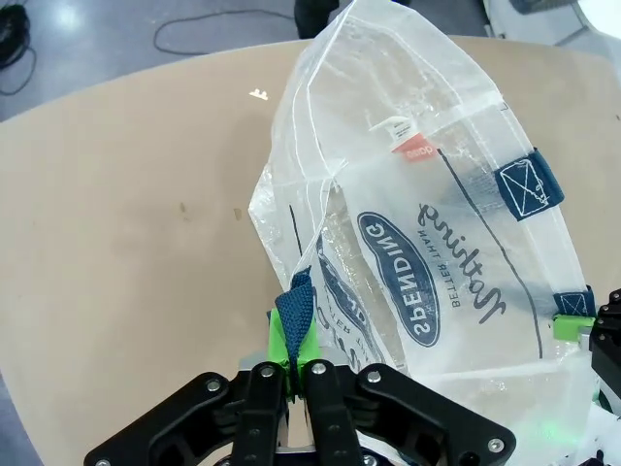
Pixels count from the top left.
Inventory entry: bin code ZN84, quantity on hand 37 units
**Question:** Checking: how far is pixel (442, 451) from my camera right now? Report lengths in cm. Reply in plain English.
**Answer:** The depth is 7.5 cm.

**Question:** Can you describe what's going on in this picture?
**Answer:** A translucent white bag with navy straps and printed lettering lies on a tan table with a curved edge. Black robotic grippers with bright green tips reach in from the bottom and right side. A grey floor with a dark cable is visible behind the table.

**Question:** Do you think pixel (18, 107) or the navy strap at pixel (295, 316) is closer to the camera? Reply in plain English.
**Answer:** Pretty sure it's the navy strap at pixel (295, 316).

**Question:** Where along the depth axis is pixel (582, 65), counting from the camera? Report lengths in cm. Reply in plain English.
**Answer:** 47.2 cm, roughly.

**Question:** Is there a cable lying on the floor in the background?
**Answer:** Yes, a dark cable is lying on the floor.

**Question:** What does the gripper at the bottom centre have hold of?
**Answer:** It is holding a navy blue strap of the bag.

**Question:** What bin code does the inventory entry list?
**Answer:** ZN84

